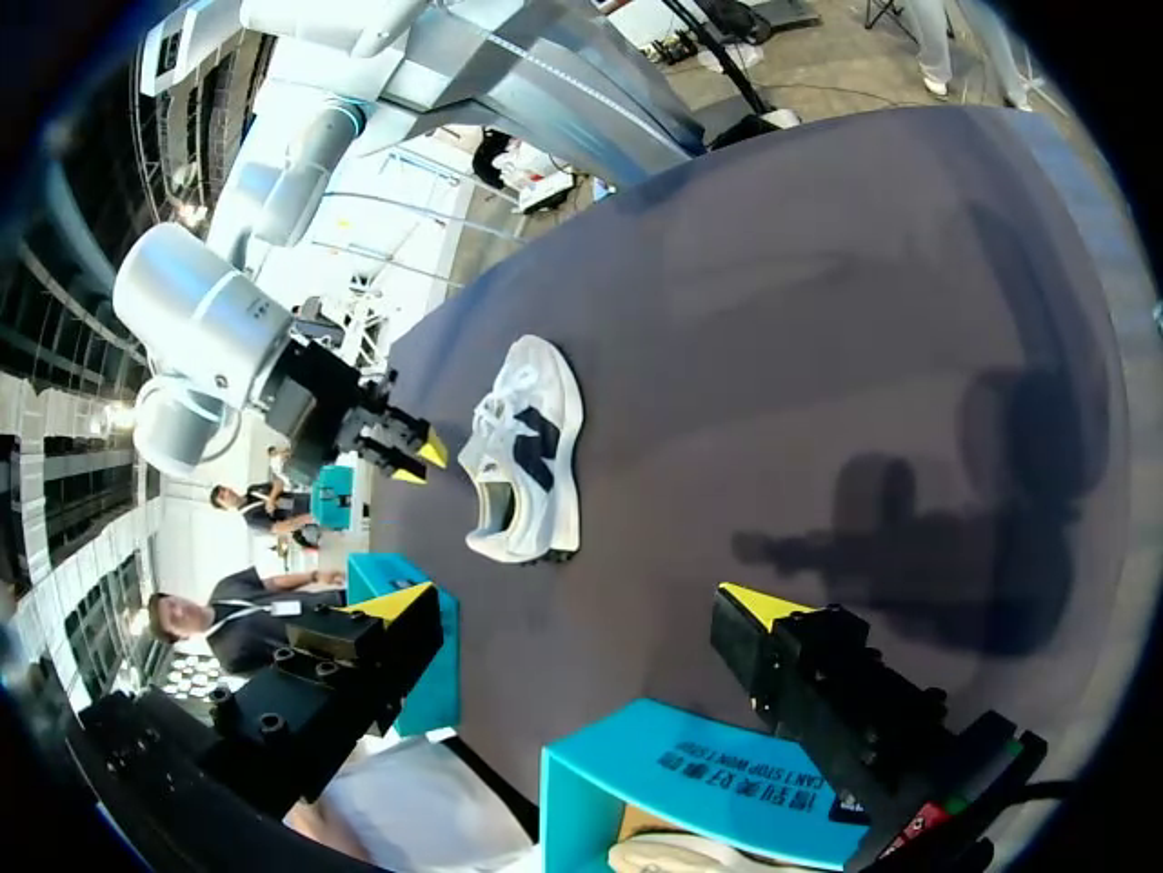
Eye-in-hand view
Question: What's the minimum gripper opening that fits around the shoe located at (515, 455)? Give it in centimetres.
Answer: Roughly 12.7 centimetres.

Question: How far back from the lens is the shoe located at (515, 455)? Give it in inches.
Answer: Roughly 16.2 inches.

